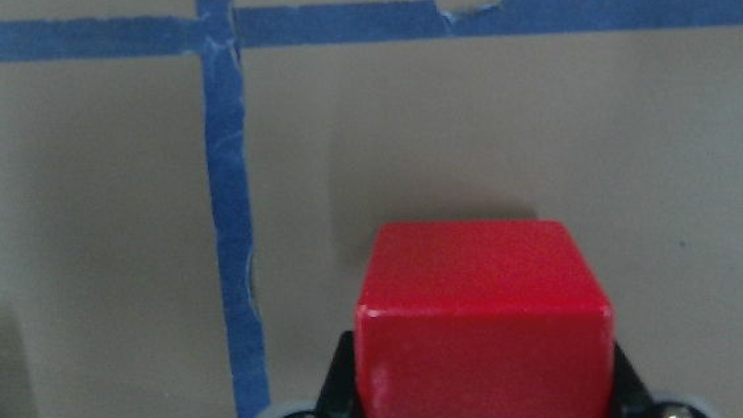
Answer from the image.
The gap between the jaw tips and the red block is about 0.051 m.
